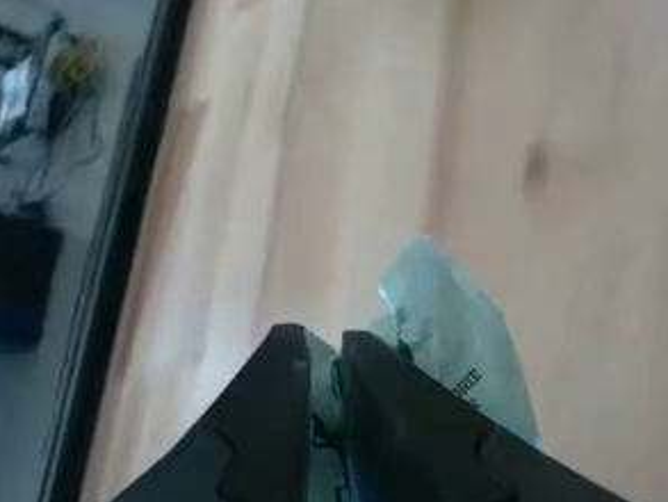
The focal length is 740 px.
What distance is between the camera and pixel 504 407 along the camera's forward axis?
0.11 m

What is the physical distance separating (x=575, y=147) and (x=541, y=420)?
0.294ft

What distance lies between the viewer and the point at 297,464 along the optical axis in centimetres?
7.0

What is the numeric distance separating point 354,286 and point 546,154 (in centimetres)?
9.2

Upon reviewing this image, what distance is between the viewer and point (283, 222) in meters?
0.35

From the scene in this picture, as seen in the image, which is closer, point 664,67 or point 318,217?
point 664,67

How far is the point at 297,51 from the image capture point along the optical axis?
0.38 metres

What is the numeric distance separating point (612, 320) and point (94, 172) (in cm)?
255.8

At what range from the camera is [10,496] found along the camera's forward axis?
229.5 cm

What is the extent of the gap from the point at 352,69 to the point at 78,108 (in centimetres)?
278.1

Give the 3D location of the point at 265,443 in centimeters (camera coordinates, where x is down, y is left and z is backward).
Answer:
(1.8, 0.7, -7.0)

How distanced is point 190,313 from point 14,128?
3.03 m

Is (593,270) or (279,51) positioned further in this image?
(279,51)

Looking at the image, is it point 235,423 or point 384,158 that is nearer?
point 235,423

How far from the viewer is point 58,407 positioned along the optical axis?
1.411 ft

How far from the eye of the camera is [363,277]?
304 millimetres

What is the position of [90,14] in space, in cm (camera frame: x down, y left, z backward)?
(-102.1, 105.7, -307.5)

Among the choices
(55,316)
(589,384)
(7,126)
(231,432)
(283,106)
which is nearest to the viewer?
(231,432)

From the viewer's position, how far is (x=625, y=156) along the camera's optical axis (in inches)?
9.39

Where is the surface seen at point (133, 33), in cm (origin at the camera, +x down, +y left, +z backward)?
(-81.6, 75.3, -268.2)

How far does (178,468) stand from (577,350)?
188 millimetres

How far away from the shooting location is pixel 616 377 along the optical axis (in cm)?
22.1

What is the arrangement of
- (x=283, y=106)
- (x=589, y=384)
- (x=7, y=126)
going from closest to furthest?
(x=589, y=384) → (x=283, y=106) → (x=7, y=126)
